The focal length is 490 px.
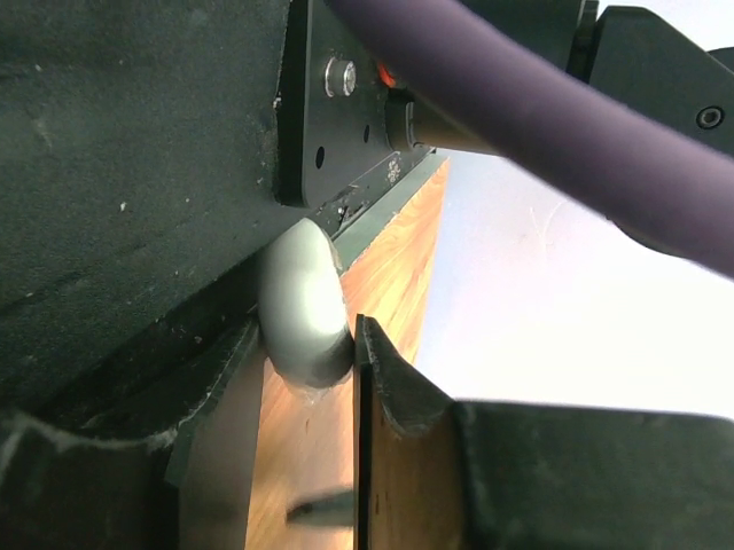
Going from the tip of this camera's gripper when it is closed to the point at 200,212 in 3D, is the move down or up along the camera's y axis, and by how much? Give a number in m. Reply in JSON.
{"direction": "up", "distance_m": 0.030}

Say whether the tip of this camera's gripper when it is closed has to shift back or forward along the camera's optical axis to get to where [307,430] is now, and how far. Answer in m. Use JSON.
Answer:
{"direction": "forward", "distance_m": 0.066}

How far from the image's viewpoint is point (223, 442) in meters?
0.096

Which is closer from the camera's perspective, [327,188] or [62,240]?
[62,240]

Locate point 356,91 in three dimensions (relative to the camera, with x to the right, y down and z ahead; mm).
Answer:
(-4, -56, 148)

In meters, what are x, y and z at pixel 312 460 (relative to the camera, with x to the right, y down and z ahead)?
(-0.026, 0.087, 0.231)

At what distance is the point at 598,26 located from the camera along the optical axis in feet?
0.493

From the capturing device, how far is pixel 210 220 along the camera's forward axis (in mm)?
106

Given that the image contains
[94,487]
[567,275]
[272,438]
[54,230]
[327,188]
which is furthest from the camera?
[567,275]

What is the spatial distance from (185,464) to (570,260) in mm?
510

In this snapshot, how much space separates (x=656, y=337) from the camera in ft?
1.725

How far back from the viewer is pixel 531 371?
583mm

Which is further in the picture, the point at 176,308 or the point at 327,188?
the point at 327,188

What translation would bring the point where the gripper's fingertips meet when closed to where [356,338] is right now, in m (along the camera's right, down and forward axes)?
(0.017, -0.001, -0.020)

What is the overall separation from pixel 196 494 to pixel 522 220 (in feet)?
1.600

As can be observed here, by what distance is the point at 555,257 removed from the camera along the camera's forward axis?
1.721 feet

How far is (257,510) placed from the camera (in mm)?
176

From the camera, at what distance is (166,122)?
8.4 cm

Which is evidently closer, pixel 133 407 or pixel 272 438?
pixel 133 407

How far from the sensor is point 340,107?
0.140 metres

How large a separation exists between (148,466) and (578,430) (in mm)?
49

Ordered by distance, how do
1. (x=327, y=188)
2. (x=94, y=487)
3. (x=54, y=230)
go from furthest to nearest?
(x=327, y=188) > (x=54, y=230) > (x=94, y=487)

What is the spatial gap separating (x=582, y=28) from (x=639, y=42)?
0.076 feet

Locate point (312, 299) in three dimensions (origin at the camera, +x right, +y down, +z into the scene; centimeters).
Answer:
(-1.5, 0.6, 12.9)

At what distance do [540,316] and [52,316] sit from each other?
1.768 ft

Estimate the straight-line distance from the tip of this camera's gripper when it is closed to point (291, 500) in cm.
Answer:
10.7
